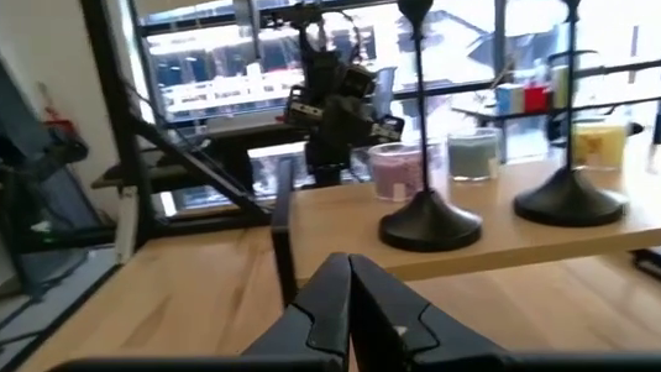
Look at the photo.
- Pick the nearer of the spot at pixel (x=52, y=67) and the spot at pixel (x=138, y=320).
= spot at pixel (x=138, y=320)
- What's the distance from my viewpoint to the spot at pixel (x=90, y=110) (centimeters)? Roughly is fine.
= 346
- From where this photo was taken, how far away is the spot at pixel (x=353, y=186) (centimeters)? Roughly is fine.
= 41
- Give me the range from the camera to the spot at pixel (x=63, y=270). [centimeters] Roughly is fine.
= 285
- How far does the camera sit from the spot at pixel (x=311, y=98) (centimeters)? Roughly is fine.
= 62
